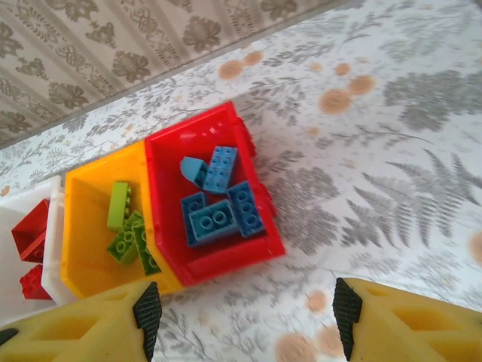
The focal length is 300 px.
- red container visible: Y.
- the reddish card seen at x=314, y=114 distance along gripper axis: Reddish card not visible.
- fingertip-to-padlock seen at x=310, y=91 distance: Not visible.
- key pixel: No key in this image.
